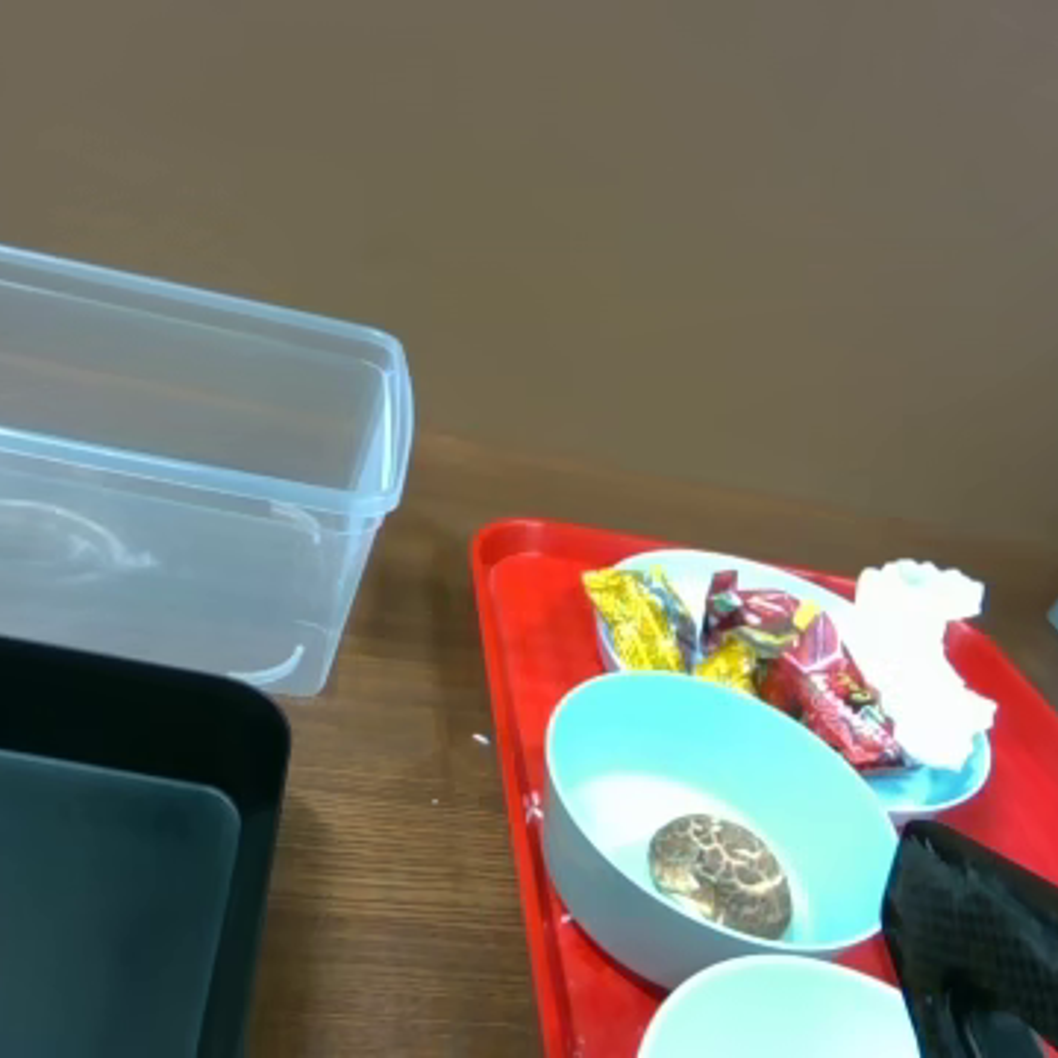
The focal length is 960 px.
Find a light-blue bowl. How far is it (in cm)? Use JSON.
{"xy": [671, 747], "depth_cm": 35.7}
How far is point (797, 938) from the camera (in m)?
0.30
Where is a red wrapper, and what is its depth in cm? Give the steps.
Position in the image: (815, 686)
Opposite edges: (790, 648), (869, 772)
Apparent span = √((869 - 790)² + (772 - 648)²) = 147 px
Actual span ≈ 5.9 cm
Distance from the camera = focal length × actual span / apparent span = 960 × 5.9 / 147 = 38.5 cm
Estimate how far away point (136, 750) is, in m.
0.31
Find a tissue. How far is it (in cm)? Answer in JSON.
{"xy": [918, 598], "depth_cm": 45.8}
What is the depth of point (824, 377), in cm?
63.4
